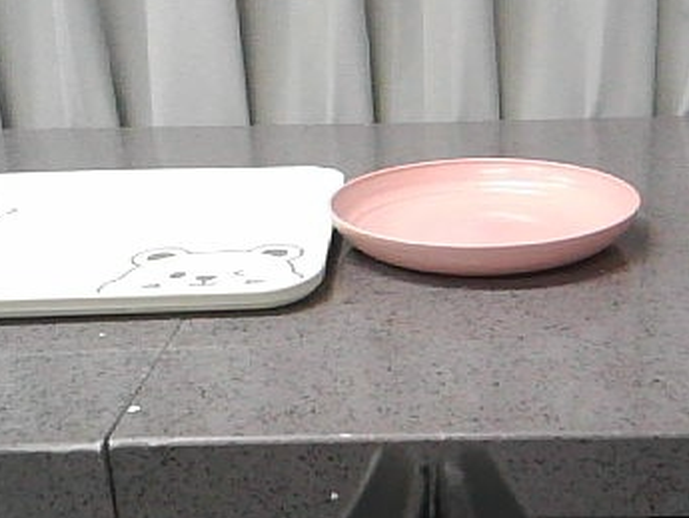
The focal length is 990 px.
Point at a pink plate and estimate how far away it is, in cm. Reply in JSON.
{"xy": [456, 217], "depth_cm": 67.0}
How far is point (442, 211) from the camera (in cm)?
67.7
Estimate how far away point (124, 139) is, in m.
0.969
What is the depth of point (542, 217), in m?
0.664
